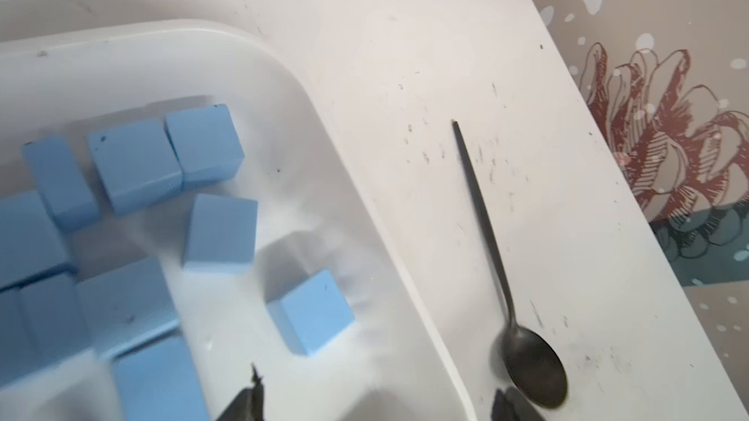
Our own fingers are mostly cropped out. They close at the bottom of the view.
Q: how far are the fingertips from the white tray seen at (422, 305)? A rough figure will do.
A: 9 cm
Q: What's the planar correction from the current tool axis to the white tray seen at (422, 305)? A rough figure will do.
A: 2 cm to the right, then 4 cm down
